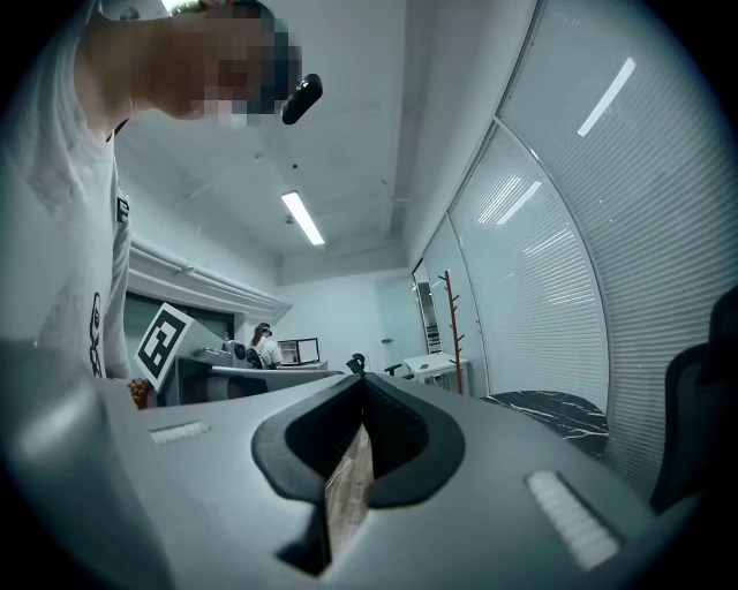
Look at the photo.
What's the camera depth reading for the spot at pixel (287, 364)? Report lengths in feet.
About 10.0 feet.

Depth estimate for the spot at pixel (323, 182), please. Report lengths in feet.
About 7.7 feet.

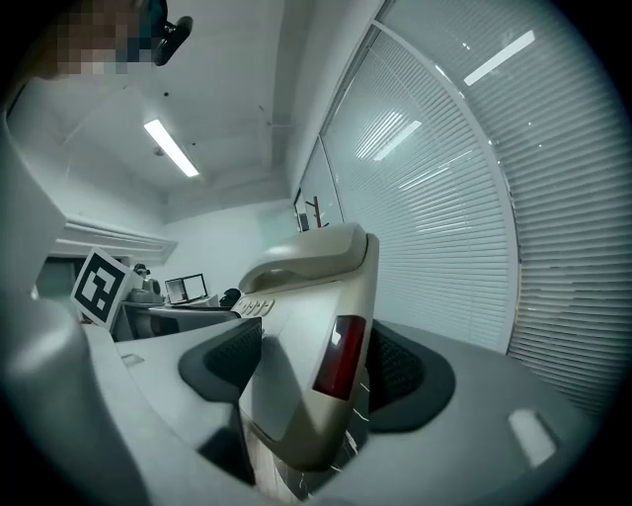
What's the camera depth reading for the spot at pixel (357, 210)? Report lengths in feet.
About 3.6 feet.

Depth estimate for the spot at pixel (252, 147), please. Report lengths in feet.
About 8.1 feet.

